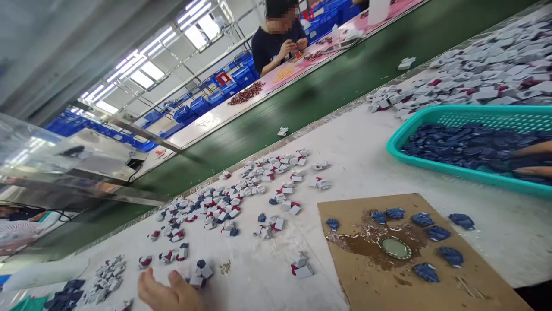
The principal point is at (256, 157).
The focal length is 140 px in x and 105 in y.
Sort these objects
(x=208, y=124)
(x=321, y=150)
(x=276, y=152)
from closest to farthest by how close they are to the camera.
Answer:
(x=321, y=150) < (x=276, y=152) < (x=208, y=124)

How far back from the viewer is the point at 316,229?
0.253 metres

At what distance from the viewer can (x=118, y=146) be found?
3.377ft

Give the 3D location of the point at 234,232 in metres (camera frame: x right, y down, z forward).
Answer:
(-0.052, 0.231, 0.317)

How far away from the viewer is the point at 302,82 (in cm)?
68.9

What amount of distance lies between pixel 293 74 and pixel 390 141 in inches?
29.28

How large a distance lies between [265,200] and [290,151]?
0.186 meters

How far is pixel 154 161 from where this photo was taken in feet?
3.255

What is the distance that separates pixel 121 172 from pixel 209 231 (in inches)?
41.15

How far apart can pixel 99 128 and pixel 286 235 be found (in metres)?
3.975

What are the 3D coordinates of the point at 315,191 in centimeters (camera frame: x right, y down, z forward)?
(13.0, 9.8, 30.0)

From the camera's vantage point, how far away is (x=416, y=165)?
0.800 feet

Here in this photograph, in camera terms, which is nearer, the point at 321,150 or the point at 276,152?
the point at 321,150

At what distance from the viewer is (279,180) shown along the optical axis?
35.6 cm

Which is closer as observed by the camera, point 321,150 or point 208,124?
point 321,150

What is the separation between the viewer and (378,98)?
0.349 meters

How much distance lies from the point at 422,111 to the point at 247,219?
1.499 feet

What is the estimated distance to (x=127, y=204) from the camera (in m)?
0.682

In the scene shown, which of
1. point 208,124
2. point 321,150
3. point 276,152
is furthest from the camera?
point 208,124

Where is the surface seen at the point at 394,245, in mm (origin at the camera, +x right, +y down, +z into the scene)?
(196, 167, 194)

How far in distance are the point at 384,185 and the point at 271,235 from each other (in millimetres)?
256

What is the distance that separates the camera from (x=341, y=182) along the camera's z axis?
28.5cm
